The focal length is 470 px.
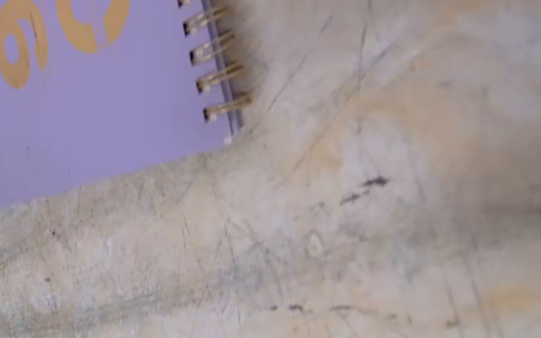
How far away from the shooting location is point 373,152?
0.457 ft

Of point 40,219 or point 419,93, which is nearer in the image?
point 419,93

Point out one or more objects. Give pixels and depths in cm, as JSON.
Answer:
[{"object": "lilac calendar", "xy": [76, 3], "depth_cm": 16.8}]

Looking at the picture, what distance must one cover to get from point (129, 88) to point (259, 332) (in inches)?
3.62

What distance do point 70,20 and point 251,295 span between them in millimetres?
116

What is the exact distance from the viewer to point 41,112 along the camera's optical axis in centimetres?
18.4

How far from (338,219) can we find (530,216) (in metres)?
0.05

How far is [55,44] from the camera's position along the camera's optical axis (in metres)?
0.17

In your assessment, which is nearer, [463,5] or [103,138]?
[463,5]

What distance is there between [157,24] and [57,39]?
0.05m

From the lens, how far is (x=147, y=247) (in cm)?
18.6

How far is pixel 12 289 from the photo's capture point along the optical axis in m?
0.24

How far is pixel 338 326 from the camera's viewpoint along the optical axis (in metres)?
0.15

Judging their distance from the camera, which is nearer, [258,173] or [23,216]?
[258,173]

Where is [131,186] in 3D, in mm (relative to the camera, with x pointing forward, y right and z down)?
(186, -57, 7)

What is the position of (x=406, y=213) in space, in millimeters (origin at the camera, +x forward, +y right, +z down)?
(138, 36, 12)

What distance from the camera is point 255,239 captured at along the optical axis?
161 millimetres

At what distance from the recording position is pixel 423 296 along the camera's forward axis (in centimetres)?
13.8
